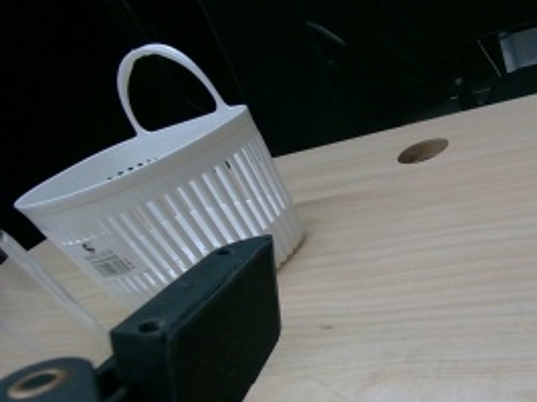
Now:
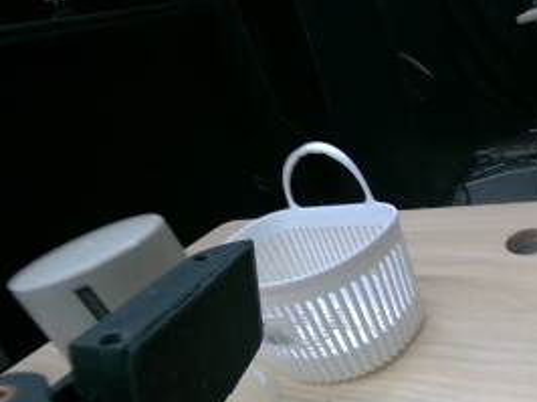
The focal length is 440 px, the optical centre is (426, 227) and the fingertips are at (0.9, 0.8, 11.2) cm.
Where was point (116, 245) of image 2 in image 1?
out of view
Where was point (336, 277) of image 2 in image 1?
[165, 175]
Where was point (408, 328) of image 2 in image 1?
[281, 242]
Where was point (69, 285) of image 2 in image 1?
out of view
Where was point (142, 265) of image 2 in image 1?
out of view
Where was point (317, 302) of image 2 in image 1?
[151, 212]
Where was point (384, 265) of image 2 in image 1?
[235, 165]
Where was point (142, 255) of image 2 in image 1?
out of view
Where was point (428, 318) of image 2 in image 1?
[310, 235]
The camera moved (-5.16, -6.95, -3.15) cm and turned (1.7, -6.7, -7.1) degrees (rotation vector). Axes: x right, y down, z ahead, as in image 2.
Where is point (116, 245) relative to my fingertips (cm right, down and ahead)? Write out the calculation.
Same point in image 1: out of view, so can't triangulate
Estimated depth ≈ 17.0 cm
Right of the camera = (x - centre x) · depth / focal length = (116 - 426) · 17.0 / 440 = -12.0 cm
Down from the camera = (y - centre y) · depth / focal length = (245 - 227) · 17.0 / 440 = 0.7 cm
From the fingertips = (right, down, depth) - fingertips = (-12.0, 0.7, 17.0) - (0.9, 0.8, 11.2) = (-12.9, -0.1, 5.8) cm
Between the fingers? no
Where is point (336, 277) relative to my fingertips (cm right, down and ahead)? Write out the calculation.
Same point in image 1: (165, 175)
Lens distortion: small
Corrected for the turn = (165, 175) rotated by (-1.7, 6.7, 7.1) degrees = (238, 164)
Parallax in y = 164 - 277 = -113 px
Pixels from centre = 164 - 227 = -63 px
Depth = (focal length · move down - pixels from centre · move ahead) / parallax = (440 · (-6.95) - (-63) · (-3.15)) / (-113) = (-3058 - 198.45) / (-113) = -3256.45 / (-113) = 28.8 cm
Right of the camera = (x - centre x) · depth / focal length = (336 - 426) · 28.8 / 440 = -5.9 cm
Down from the camera = (y - centre y) · depth / focal length = (277 - 227) · 28.8 / 440 = 3.3 cm
From the fingertips = (right, down, depth) - fingertips = (-5.9, 3.3, 28.8) - (0.9, 0.8, 11.2) = (-6.8, 2.5, 17.6) cm
Between the fingers? no
